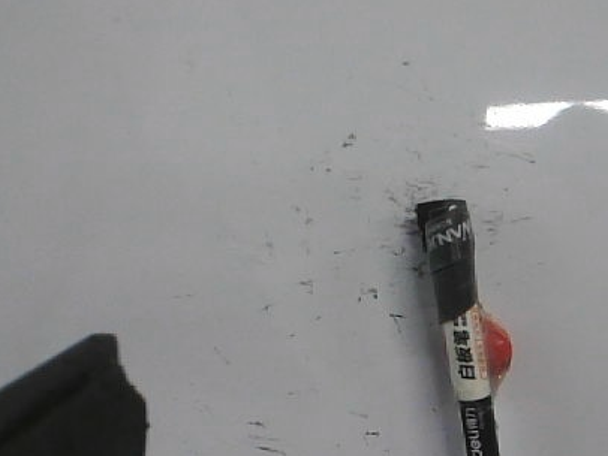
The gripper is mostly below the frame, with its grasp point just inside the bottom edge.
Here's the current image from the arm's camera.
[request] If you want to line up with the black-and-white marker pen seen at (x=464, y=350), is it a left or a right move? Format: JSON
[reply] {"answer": "right"}
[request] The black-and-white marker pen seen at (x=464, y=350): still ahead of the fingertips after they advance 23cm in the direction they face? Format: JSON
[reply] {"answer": false}
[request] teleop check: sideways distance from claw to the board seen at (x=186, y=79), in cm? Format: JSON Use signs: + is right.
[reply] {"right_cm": -8.7}
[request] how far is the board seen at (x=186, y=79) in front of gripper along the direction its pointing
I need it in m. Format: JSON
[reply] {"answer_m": 0.226}
